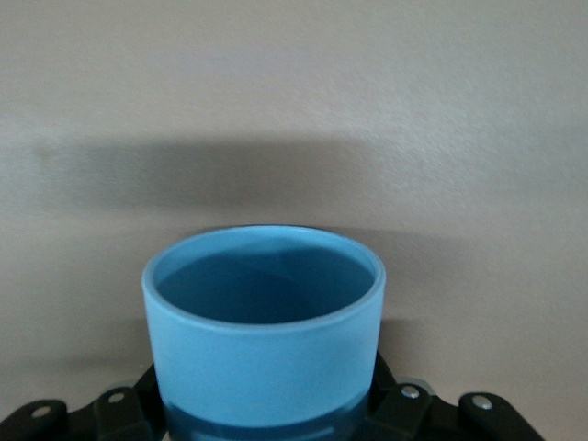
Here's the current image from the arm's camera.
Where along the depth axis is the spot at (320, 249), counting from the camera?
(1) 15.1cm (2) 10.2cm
1
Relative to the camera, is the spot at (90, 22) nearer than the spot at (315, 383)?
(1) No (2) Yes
1
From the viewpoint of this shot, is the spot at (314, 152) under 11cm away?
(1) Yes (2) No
2
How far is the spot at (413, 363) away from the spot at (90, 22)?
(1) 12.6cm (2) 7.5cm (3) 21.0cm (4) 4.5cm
3
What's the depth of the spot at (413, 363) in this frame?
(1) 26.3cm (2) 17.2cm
2
